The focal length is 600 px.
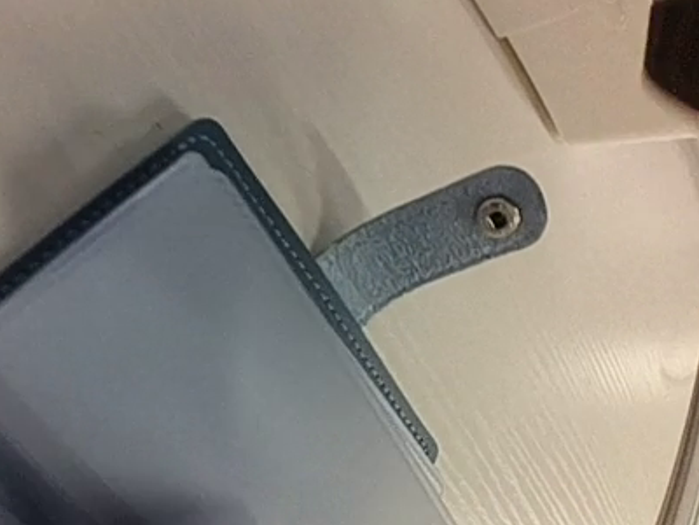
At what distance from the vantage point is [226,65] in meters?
0.127

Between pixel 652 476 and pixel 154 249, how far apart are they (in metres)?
0.304

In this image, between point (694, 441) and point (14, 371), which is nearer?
point (14, 371)

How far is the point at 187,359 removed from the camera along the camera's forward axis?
0.363ft

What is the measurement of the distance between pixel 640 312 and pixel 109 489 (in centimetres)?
27.2

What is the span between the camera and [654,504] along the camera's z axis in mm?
296

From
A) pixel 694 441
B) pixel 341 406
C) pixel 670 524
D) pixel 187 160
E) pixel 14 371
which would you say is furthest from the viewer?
pixel 694 441

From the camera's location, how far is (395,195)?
0.526 ft

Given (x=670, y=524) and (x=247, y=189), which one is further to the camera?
(x=670, y=524)

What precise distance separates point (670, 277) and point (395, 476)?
265 millimetres

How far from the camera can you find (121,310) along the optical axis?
0.334ft

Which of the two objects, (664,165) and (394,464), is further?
(664,165)

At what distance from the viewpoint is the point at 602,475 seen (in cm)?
24.2

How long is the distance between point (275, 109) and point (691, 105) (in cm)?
9.0

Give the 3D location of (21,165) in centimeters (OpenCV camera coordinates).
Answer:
(-5.8, -1.7, 9.4)

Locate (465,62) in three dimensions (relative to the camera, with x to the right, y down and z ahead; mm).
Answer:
(41, -68, 195)

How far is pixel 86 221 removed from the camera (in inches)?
3.89

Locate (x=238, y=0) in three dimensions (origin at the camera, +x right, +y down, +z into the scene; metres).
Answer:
(-0.025, -0.063, 0.132)

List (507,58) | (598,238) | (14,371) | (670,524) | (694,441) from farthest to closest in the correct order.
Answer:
(694,441) > (670,524) > (598,238) > (507,58) > (14,371)

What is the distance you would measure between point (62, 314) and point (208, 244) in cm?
3.3

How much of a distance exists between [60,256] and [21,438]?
0.032 meters

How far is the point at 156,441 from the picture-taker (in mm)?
104

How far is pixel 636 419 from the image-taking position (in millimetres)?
275
